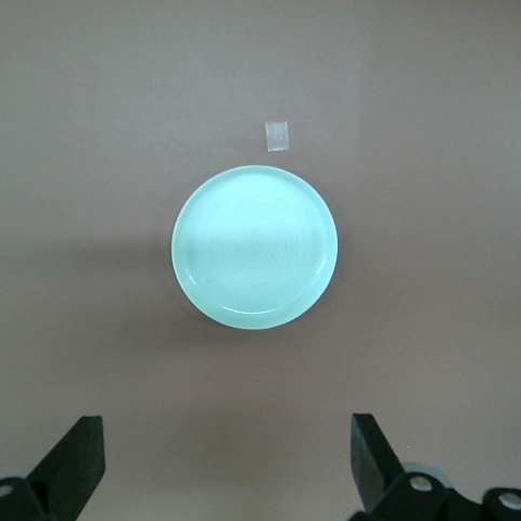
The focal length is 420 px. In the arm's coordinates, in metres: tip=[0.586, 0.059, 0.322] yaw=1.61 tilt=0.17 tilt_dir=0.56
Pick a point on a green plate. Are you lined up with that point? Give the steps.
Green plate: pixel (253, 245)
Spot straight below the gripper: (219, 252)
Gap right in the picture ≈ 0.038 m
Gap up in the picture ≈ 0.007 m
Picture right, in the arm's axes = (cos(yaw), sin(yaw)) = (cos(1.61), sin(1.61)) = (-0.039, 0.999)
Picture up, in the arm's axes = (-sin(yaw), cos(yaw)) = (-0.999, -0.039)
Move = gap right * picture right + gap up * picture up = 0.038 * (-0.039, 0.999) + 0.007 * (-0.999, -0.039) = (-0.008, 0.038) m
Target = tip + move = (0.586, 0.059) + (-0.008, 0.038) = (0.578, 0.097) m
Distance to move = sqrt((-0.008)^2 + 0.038^2) = 0.039 m
Lined up (within 0.02 m)? 0.039 >= 0.02, so no
